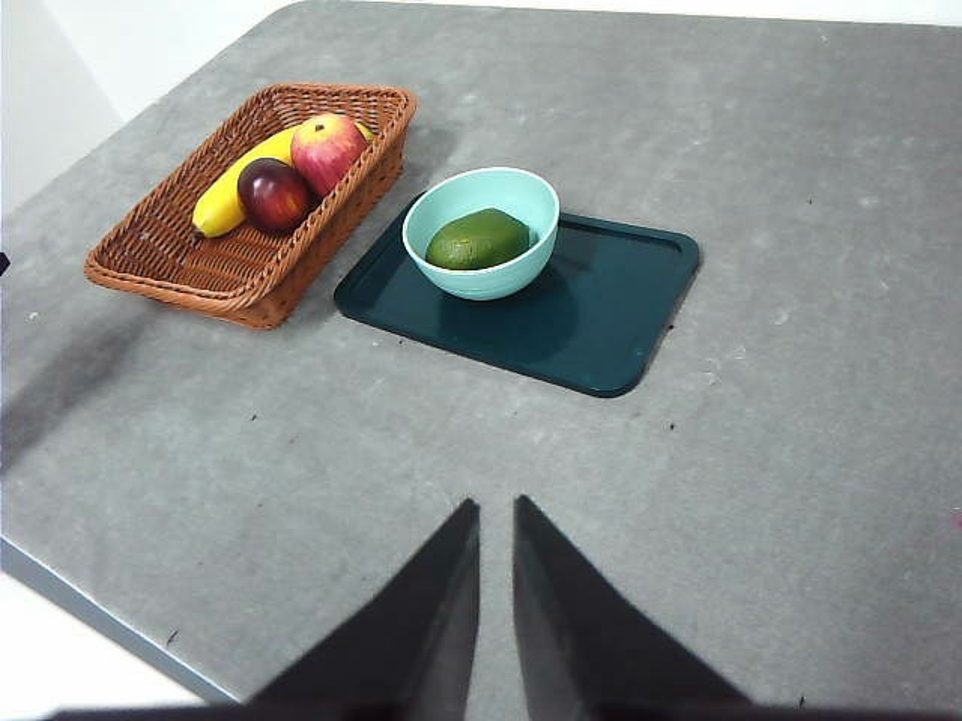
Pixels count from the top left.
1. Give me the width of the glossy teal ceramic bowl at (484, 284), please. (Unit: inches) Format: JSON
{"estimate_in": 5}
2. Please report the distance between the lens and the dark rectangular tray at (600, 308). (Unit: inches) Format: JSON
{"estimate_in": 20}
3. What's the z-distance of the glossy teal ceramic bowl at (484, 284) from the camera, in inches? Format: JSON
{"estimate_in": 19}
